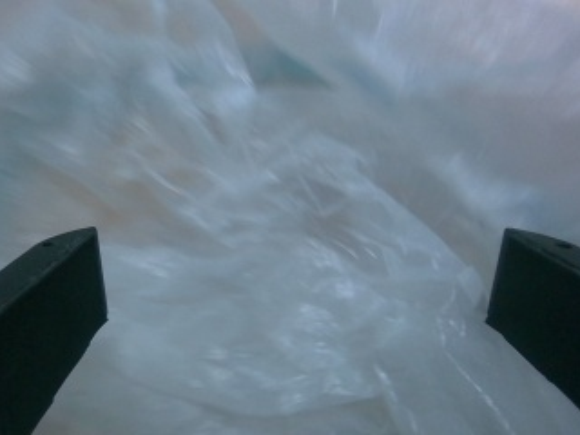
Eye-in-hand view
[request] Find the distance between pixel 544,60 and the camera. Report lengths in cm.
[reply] 21.0 cm
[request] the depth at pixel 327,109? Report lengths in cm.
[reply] 19.2 cm
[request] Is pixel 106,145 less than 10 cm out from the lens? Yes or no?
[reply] No
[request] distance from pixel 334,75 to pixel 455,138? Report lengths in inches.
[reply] 2.6 in
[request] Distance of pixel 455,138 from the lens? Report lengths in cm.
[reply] 19.3 cm
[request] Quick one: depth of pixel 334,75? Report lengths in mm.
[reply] 202 mm
